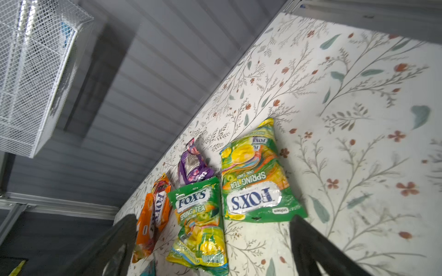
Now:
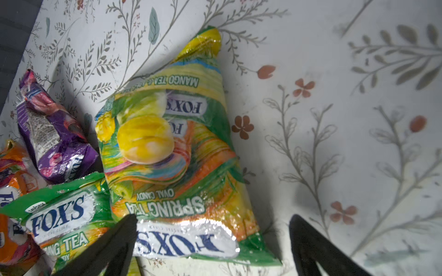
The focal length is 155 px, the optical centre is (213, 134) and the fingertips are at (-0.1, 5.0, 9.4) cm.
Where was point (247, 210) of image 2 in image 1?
[283, 176]
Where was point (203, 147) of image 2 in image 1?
[265, 153]
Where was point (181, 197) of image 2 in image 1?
[256, 172]
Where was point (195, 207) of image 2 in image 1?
[262, 176]
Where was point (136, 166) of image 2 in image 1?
[238, 165]
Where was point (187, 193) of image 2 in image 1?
[259, 170]
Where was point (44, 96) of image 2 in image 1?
[195, 148]
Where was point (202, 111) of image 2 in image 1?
[265, 141]
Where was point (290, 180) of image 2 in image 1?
[307, 172]
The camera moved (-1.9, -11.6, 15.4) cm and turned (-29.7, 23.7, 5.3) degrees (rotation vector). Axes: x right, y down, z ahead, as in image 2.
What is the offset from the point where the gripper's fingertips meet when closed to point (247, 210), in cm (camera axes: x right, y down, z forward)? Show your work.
Match in image 1: (283, 176)
Lens distortion: small
With the camera's turn undone = (283, 176) rotated by (29.7, -23.7, -5.3) degrees = (213, 89)
Shift in y = 89 − 210 = -121 px
Pixels from centre = 89 − 134 = -45 px
Depth = (focal length × move down − pixels from centre × move ahead) / shift = (155 × (-11.6) − (-45) × 15.4) / (-121) = (-1798 − (-693)) / (-121) = -1105 / (-121) = 9.1 cm
Right of the camera ≈ 2.1 cm
Down from the camera ≈ 4.2 cm
Offset = (right, down, depth) − fingertips = (2.1, 4.2, 9.1) − (-0.1, 5.0, 9.4) = (2.2, -0.8, -0.3) cm
Between the fingers? maybe
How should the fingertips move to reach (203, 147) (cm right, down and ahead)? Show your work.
Match in image 1: (265, 153)
Lens distortion: small
With the camera's turn undone = (265, 153) rotated by (29.7, -23.7, -5.3) degrees = (197, 67)
Shift in y = 67 − 147 = -80 px
Pixels from centre = 67 − 134 = -67 px
Depth = (focal length × move down − pixels from centre × move ahead) / shift = (155 × (-11.6) − (-67) × 15.4) / (-80) = (-1798 − (-1031.8)) / (-80) = -766.2 / (-80) = 9.6 cm
Right of the camera = (x − centre x) × depth / focal length = (203 − 213) × 9.6 / 155 = -0.6 cm
Down from the camera = (y − centre y) × depth / focal length = (147 − 134) × 9.6 / 155 = 0.8 cm
Offset = (right, down, depth) − fingertips = (-0.6, 0.8, 9.6) − (-0.1, 5.0, 9.4) = (-0.5, -4.2, 0.2) cm
Between the fingers? no
